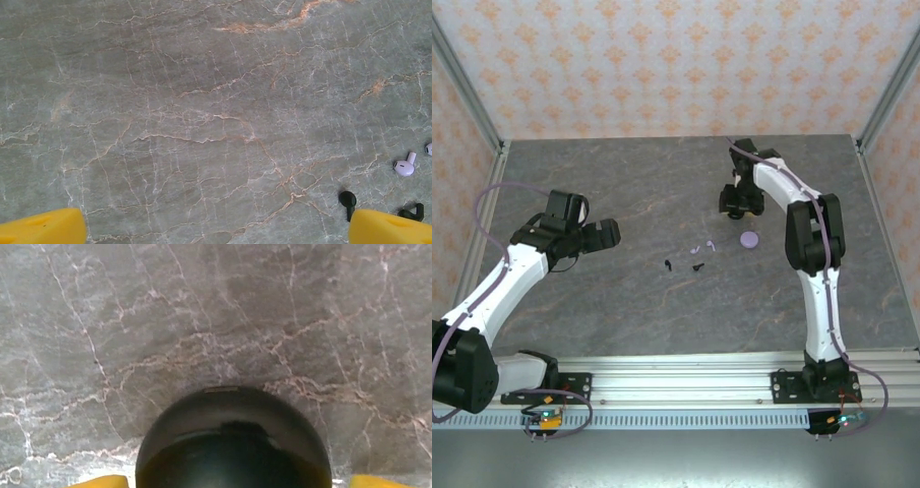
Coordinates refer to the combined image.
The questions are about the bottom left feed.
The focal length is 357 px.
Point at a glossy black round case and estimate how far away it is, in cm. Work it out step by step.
Location: (233, 478)
Endpoints: (136, 479), (331, 479)
Size in pixels = 331 - 136 = 195 px
True size: about 4.6 cm
Depth = focal length * true size / size in pixels = 357 * 4.6 / 195 = 8.4 cm
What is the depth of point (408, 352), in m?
0.089
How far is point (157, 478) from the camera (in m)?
0.081
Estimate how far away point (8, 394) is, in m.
0.105
